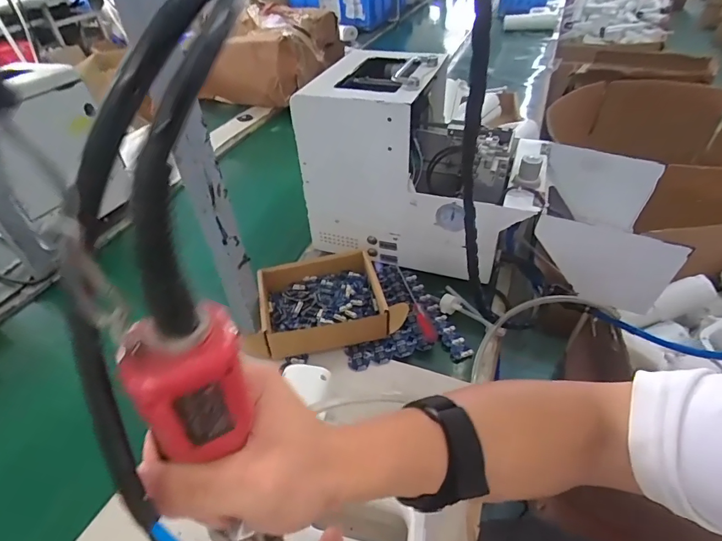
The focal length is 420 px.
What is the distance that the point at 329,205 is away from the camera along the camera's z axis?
0.656 meters

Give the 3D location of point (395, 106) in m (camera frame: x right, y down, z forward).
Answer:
(0.042, -0.201, 0.519)

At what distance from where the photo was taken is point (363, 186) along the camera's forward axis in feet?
2.027

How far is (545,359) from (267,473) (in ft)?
4.336

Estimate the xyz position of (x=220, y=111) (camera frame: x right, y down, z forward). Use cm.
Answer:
(-46.8, -52.8, 140.9)

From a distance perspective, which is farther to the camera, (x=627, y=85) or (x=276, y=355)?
(x=627, y=85)

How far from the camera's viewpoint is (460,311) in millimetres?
614

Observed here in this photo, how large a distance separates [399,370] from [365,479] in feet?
1.019

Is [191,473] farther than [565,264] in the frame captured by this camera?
No

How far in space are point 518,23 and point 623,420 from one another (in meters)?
2.223

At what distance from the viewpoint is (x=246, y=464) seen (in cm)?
18.8

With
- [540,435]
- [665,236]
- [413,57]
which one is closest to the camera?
[540,435]

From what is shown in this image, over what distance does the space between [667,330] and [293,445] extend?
89.0 centimetres

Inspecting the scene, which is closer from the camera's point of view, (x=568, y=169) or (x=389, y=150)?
(x=389, y=150)

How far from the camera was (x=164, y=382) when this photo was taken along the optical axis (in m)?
0.145

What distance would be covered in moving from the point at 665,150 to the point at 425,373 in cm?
168.5

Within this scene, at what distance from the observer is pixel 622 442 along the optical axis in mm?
299

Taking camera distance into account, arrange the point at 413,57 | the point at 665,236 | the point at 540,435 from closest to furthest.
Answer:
1. the point at 540,435
2. the point at 413,57
3. the point at 665,236

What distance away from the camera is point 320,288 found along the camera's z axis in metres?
0.618

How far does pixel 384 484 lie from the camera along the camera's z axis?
246 millimetres

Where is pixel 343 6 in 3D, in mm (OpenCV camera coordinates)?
(-80, -1181, 1891)

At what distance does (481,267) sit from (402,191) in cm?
16.2

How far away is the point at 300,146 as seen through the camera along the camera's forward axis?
1.988 ft
